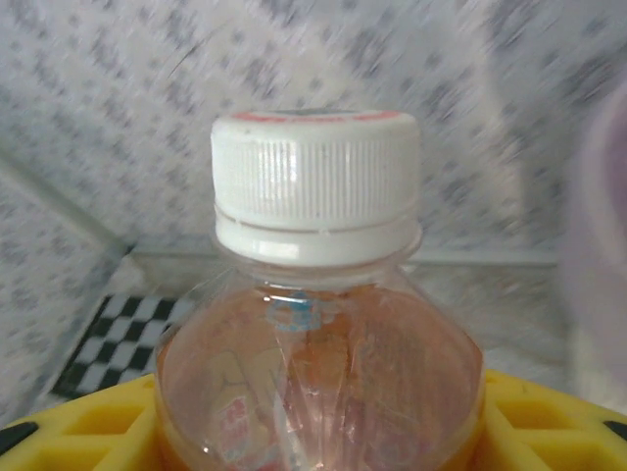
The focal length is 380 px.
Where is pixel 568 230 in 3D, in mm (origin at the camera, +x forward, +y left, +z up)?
(205, -137, 3)

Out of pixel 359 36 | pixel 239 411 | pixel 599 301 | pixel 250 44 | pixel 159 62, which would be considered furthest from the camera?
pixel 159 62

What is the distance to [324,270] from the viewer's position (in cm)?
7.7

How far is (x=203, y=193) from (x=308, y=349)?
22.44 inches

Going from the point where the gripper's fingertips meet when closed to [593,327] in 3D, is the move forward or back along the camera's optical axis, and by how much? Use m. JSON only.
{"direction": "forward", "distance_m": 0.109}

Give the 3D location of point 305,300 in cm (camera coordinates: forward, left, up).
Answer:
(8.0, 0.2, -1.4)

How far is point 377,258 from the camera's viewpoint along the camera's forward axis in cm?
7.9

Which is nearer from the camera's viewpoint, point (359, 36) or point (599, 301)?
point (599, 301)

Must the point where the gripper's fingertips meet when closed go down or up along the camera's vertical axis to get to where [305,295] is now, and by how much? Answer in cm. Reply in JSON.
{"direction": "up", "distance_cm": 2.3}

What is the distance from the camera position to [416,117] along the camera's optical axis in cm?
38.7

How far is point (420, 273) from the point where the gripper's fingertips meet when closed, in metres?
0.458

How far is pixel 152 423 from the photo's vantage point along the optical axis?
0.065m

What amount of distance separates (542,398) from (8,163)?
0.838 metres

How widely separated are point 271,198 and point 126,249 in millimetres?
888

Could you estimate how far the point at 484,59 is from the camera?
1.054ft

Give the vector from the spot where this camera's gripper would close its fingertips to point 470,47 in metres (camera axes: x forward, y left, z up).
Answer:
(0.223, -0.129, 0.192)

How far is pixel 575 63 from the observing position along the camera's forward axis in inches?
11.97

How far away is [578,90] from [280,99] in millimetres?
278

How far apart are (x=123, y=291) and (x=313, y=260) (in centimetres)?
77.9

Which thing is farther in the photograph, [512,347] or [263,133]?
[512,347]

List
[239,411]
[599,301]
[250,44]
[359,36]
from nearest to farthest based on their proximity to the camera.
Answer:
1. [239,411]
2. [599,301]
3. [359,36]
4. [250,44]

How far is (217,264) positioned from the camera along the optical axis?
697mm

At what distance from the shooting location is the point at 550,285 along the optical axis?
0.452 metres

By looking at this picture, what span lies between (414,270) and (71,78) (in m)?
0.512

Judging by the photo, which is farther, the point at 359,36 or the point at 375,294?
the point at 359,36

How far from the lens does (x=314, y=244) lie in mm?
75

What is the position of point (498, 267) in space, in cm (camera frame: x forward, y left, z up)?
(49.0, -23.6, -4.0)
